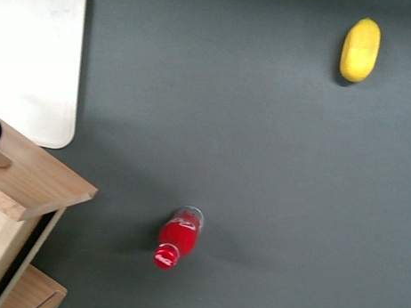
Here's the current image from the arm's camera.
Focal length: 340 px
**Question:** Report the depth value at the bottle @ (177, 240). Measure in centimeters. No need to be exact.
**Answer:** 46cm

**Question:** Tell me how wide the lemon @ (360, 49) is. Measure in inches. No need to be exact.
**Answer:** 2in

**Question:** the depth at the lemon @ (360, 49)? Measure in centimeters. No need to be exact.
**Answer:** 49cm

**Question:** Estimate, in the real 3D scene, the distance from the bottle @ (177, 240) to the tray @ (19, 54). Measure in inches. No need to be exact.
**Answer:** 16in

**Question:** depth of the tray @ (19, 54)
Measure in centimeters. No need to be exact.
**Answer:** 55cm

